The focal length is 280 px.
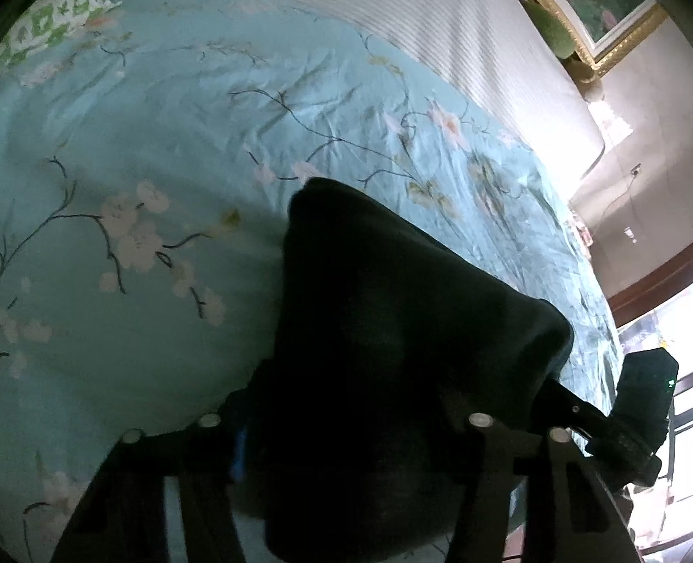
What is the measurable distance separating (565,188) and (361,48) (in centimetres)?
89.3

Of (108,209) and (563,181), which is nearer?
(108,209)

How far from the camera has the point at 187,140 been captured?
6.43 inches

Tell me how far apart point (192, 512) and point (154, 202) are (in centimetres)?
15.6

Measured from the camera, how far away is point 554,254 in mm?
441

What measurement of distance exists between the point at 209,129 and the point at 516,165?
64.6 centimetres

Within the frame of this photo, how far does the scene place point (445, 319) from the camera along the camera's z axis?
0.118 metres

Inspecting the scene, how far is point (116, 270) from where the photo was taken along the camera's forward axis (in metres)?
0.108

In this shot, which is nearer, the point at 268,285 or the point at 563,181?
the point at 268,285

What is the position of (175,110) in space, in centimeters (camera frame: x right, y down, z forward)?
(-13.6, -13.9, 16.7)

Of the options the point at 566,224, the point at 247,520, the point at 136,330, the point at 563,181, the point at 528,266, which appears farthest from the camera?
the point at 563,181

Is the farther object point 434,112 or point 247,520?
point 434,112

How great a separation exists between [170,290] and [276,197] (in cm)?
9.6

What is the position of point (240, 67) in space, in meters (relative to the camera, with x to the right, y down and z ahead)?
(-0.112, -0.230, 0.224)

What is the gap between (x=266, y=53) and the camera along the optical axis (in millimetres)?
254

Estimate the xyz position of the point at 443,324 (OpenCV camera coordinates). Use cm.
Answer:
(4.2, 1.8, 11.7)

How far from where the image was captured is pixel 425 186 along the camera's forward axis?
0.290 metres

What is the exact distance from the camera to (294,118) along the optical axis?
0.752 ft

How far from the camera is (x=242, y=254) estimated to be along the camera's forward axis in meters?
0.149

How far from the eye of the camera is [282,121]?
0.220 m

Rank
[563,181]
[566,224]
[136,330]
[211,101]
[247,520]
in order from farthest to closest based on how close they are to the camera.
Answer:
[563,181] > [566,224] > [211,101] > [136,330] > [247,520]

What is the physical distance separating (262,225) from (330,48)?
1.144ft

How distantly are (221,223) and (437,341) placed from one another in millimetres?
131
